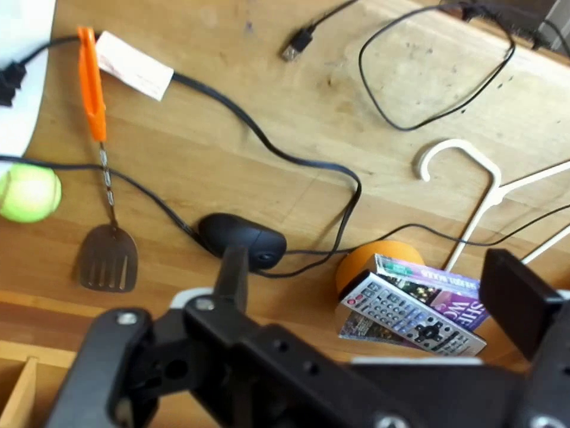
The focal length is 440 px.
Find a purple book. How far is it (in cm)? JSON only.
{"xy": [458, 308], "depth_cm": 51.6}
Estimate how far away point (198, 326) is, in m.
0.107
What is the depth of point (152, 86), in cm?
39.5
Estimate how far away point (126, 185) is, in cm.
48.0
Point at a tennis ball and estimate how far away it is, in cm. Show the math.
Location: (26, 194)
Edge pixels: (20, 223), (32, 165)
Span in the image = √((32 - 20)² + (223 - 165)²) = 59 px
Actual span ≈ 5.9 cm
Distance from the camera = focal length · actual span / span in the image = 440 · 5.9 / 59 = 44.0 cm
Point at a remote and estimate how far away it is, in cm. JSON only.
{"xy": [413, 315], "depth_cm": 48.7}
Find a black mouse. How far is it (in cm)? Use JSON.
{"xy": [240, 235], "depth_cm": 49.9}
